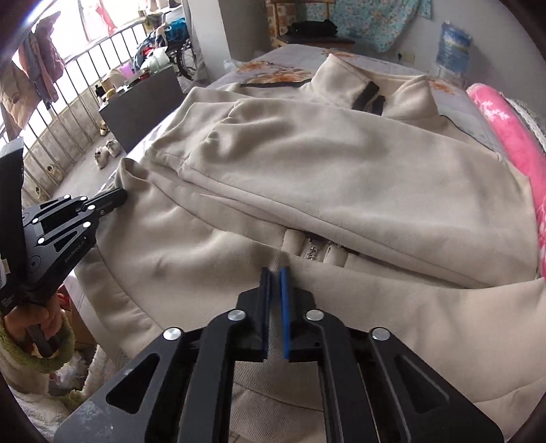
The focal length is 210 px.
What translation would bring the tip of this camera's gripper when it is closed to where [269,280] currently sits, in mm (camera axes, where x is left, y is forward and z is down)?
(6, -20, -6)

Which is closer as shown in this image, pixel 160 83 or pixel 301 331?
pixel 301 331

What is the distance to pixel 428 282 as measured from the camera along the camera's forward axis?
0.11 metres

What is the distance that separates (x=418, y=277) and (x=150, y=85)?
58.38 inches

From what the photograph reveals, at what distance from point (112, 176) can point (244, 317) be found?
289mm

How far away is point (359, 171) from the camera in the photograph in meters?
0.16

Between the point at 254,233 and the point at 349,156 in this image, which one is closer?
the point at 254,233

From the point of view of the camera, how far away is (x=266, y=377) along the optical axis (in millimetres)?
91

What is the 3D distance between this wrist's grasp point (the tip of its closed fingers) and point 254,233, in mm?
37

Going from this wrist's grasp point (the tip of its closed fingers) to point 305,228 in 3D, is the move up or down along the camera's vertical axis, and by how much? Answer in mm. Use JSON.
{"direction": "up", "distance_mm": 33}

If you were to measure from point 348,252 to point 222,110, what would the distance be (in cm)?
20.7

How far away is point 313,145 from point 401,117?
5.43 inches

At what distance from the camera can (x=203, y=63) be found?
1267mm

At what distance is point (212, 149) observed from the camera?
18.0cm

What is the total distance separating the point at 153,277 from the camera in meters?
0.13

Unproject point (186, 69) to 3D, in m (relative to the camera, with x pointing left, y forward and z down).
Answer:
(0.855, 1.412, -1.430)

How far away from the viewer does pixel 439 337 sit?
0.09 meters

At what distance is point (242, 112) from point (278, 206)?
0.14 m

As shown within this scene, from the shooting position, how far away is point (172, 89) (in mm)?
1020

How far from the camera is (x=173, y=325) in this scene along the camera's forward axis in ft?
0.36

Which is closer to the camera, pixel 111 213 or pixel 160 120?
pixel 111 213

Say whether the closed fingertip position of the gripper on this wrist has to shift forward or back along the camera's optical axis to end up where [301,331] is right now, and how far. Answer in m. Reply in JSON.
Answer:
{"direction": "back", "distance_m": 0.057}

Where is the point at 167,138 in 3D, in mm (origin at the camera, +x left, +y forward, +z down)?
(127, 202, -97)

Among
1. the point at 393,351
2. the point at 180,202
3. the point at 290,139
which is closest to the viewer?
the point at 393,351

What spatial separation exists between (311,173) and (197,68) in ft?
5.91

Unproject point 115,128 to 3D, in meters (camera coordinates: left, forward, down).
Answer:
(1.047, 0.931, -0.610)

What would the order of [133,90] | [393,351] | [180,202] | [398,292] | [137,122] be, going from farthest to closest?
[137,122]
[133,90]
[180,202]
[398,292]
[393,351]
